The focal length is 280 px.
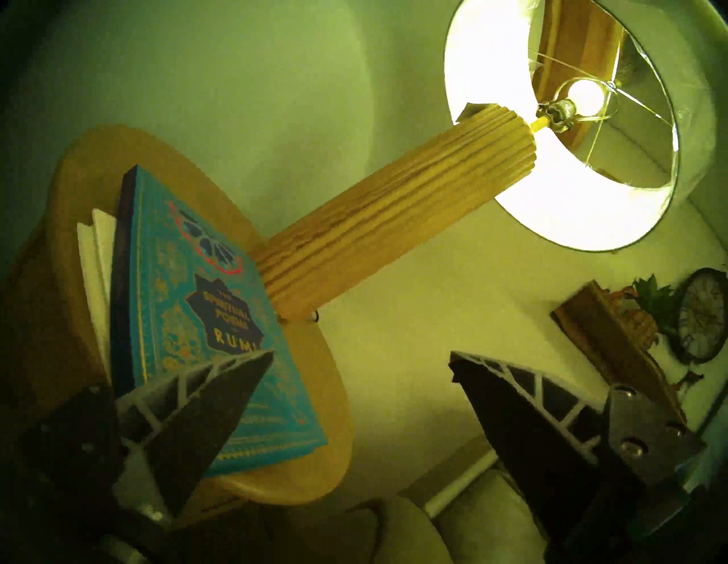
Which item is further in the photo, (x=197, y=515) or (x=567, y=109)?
(x=567, y=109)

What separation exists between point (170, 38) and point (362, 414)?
3.845ft

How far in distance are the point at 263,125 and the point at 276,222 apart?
0.283m

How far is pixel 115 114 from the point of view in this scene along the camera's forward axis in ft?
1.217

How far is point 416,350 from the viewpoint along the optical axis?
1089 mm

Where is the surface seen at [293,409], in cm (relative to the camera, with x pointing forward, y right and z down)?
(20.6, -5.3, 10.0)

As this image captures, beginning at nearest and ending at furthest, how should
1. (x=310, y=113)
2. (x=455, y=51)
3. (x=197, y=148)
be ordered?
1. (x=455, y=51)
2. (x=197, y=148)
3. (x=310, y=113)

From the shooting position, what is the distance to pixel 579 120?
1.254 feet

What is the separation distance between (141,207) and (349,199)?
0.236 m

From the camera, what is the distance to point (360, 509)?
1.670 ft

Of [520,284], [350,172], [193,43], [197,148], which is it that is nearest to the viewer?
[193,43]

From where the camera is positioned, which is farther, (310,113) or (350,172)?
(350,172)

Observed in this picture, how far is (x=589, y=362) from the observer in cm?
92.6

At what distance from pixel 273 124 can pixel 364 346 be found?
866 mm

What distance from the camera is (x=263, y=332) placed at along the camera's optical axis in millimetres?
237

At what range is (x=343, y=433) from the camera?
351mm

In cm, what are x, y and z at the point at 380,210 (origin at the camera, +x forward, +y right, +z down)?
(33.7, 2.3, -8.6)

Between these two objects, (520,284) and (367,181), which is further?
(520,284)

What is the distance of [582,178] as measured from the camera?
1.788ft

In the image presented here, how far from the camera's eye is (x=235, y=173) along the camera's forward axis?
0.589 metres

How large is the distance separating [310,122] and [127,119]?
358mm

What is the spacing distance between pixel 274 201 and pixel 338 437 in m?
0.585

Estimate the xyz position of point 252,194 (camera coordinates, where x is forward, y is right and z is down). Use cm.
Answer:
(65.8, -26.8, -21.0)
